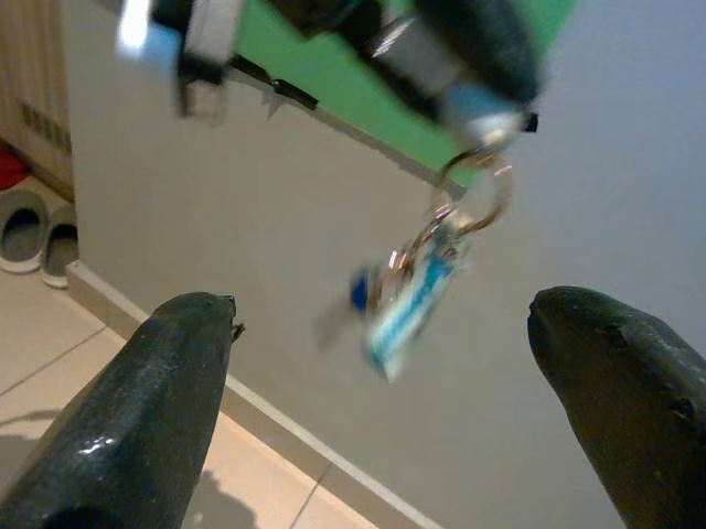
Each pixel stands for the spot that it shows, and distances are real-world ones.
straight-line distance pixel 393,181 to pixel 415,498 - 58cm
range to pixel 552,320 - 9cm
Euclidean pixel 632,137–pixel 274,442 - 79cm
nearer item, pixel 632,137 vs pixel 309,487 - pixel 632,137
closer to camera (pixel 393,181 vs pixel 332,482) - pixel 393,181
camera-to-pixel 274,442 distance - 89cm
estimated depth of pixel 415,498 - 78cm
line length pixel 309,487 to pixel 332,482 - 5cm
